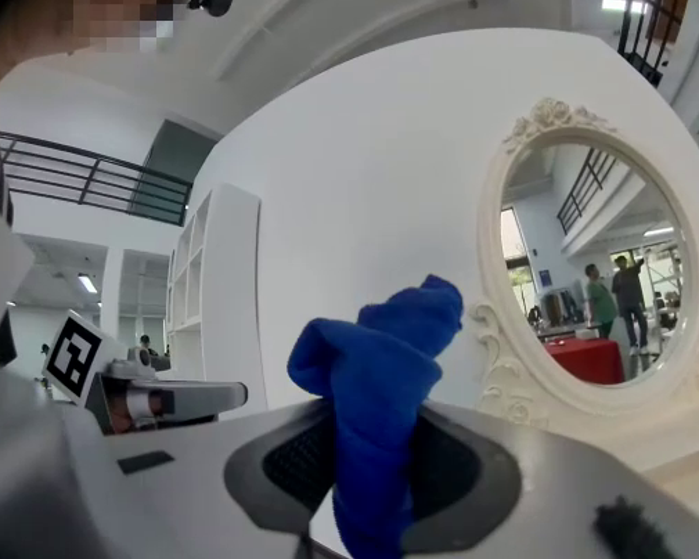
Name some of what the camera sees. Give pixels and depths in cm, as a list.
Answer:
- bunched blue cloth (378, 411): 7.0 cm

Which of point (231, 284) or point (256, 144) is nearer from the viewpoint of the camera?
point (231, 284)

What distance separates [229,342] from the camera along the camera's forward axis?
0.785m

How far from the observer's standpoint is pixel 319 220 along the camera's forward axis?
2.446 feet

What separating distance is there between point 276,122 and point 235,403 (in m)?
1.596

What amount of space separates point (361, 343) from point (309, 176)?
0.893 metres

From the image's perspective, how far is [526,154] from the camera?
33.9 centimetres

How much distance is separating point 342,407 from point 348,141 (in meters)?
0.868

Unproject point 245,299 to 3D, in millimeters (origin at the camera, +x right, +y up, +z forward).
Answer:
(-464, -84, 895)

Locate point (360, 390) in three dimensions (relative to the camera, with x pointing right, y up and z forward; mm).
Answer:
(3, -43, 74)

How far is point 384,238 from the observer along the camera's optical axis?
1.865 feet

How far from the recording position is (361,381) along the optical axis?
0.075 m

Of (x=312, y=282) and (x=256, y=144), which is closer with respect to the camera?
(x=312, y=282)

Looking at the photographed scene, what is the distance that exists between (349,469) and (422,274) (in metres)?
0.466

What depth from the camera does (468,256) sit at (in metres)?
0.427

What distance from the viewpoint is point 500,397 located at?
0.997ft

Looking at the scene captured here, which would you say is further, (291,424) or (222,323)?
(222,323)

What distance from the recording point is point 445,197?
0.477 metres
